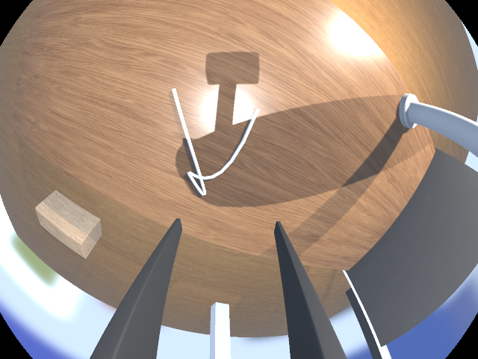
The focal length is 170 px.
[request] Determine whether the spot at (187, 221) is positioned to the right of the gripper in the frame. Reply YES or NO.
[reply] NO
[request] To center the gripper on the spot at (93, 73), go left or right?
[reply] left
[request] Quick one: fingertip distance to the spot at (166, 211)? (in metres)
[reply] 0.268 metres
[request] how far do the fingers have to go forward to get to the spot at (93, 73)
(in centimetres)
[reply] 18.0 centimetres
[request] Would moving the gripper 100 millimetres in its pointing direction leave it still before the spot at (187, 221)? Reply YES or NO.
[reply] YES
